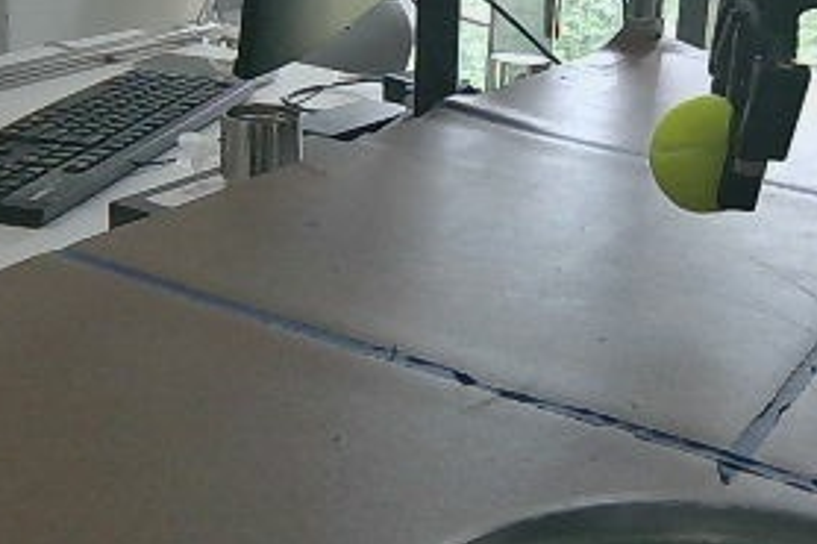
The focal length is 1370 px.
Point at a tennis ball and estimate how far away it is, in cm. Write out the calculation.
Position in the image: (692, 133)
Edge pixels: (677, 204), (698, 98)
Apparent size = sqrt((698 - 677)^2 + (204 - 98)^2) = 108 px
True size: about 5.6 cm
Distance = focal length * true size / apparent size = 1370 * 5.6 / 108 = 71.0 cm
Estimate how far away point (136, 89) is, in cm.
140.2
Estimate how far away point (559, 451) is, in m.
0.588
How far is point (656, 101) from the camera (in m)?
1.206
